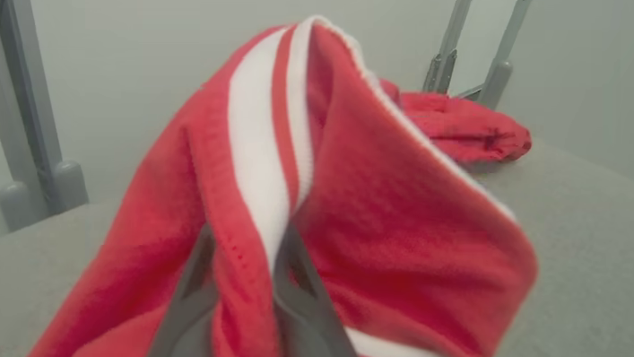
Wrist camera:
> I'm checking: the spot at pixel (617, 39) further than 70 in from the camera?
nope
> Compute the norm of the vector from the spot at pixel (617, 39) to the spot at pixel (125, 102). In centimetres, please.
95.5 cm
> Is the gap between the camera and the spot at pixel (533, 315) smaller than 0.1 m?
nope
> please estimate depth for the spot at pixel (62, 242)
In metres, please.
0.287 m
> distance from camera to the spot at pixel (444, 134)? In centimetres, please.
40.3 cm
